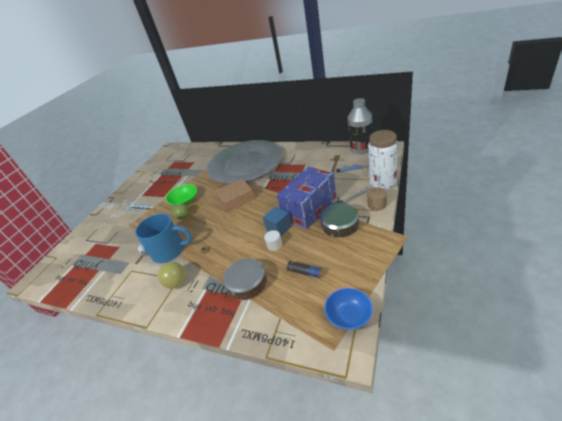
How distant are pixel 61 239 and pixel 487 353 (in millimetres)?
1847

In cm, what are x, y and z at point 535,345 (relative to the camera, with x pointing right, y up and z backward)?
(84.5, -44.8, -111.9)

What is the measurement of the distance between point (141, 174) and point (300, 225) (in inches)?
25.25

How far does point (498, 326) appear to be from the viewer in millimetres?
1188

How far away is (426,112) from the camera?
2.43 meters

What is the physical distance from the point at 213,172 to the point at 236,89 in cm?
37.1

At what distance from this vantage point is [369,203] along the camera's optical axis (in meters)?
0.79

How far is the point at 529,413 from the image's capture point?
983 millimetres

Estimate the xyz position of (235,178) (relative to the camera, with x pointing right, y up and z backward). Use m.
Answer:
(-0.132, 0.094, -0.985)

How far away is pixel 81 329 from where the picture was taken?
5.043ft

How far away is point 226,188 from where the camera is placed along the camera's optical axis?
918 mm

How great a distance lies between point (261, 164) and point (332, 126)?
330 millimetres

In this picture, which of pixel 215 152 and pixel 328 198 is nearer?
pixel 328 198

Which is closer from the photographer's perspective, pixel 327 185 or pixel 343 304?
pixel 343 304

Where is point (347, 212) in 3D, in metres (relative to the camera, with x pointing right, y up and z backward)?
(0.147, -0.005, -0.746)

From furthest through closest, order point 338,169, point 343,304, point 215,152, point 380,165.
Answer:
point 215,152
point 338,169
point 380,165
point 343,304

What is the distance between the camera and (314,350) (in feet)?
1.83

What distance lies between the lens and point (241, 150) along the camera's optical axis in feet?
3.65

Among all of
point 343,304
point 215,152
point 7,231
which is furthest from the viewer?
point 7,231

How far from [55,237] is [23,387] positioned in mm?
633

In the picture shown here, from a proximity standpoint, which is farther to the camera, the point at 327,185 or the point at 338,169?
the point at 338,169

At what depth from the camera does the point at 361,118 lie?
2.976ft

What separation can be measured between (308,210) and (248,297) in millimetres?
237
